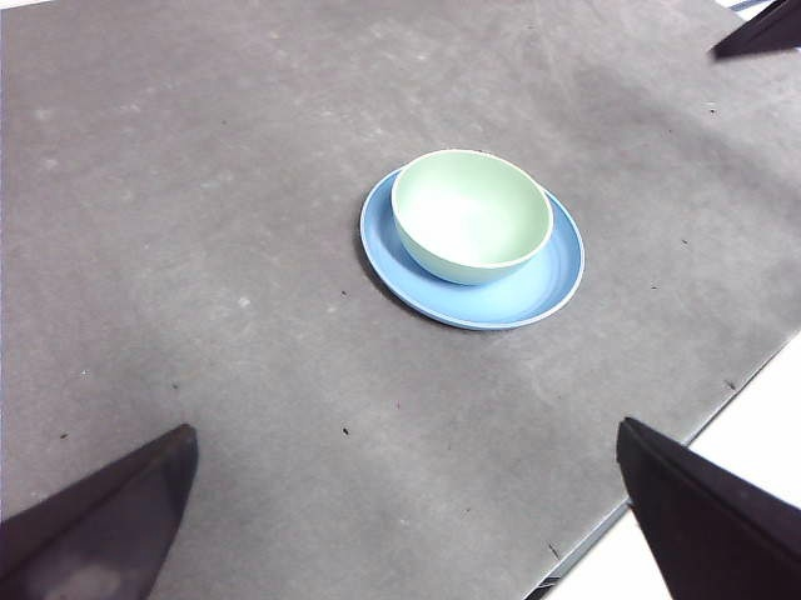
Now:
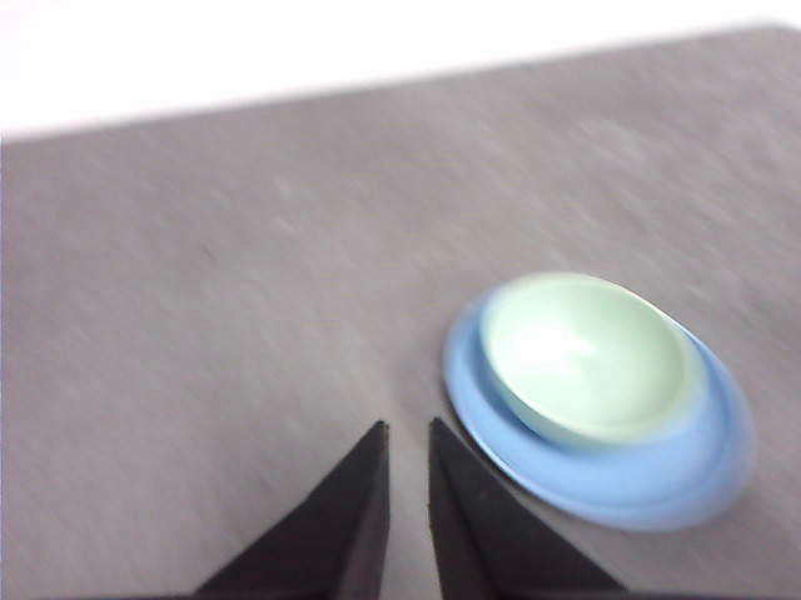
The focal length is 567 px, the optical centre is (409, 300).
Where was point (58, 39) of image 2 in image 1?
out of view
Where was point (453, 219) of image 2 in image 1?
[246, 139]
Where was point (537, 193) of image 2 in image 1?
[329, 104]
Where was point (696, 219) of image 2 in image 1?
[475, 120]
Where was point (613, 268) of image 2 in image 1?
hidden
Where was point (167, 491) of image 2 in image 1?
out of view
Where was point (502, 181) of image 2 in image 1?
[293, 94]
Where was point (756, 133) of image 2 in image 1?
[529, 27]
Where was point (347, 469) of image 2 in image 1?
on the gripper
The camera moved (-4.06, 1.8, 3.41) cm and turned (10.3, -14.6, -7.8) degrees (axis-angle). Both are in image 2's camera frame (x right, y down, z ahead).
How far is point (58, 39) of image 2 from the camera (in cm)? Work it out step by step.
In image 1: out of view, so can't triangulate
Depth by eye ≈ 61.4 cm
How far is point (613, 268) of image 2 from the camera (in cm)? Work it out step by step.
In image 1: hidden, so can't triangulate
Depth by eye ≈ 53.5 cm
